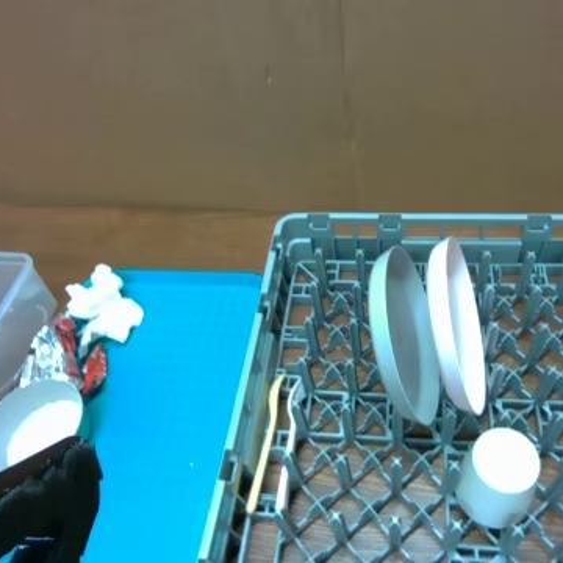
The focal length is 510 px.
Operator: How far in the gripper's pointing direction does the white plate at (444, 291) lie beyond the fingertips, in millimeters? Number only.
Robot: 343
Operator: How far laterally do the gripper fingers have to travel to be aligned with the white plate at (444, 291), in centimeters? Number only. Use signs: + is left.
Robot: -9.7
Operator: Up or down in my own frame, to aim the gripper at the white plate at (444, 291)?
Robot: down
